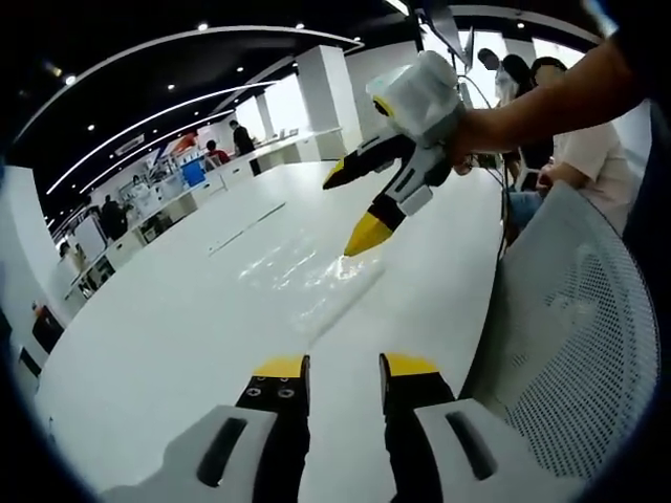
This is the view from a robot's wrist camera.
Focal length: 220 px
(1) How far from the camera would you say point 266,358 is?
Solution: 9.5 in
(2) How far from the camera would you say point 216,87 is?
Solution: 154.0 in
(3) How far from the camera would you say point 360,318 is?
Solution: 10.6 in
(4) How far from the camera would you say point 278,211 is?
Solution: 24.5 in
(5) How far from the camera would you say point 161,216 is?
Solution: 137.7 in
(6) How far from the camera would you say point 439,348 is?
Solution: 8.2 in
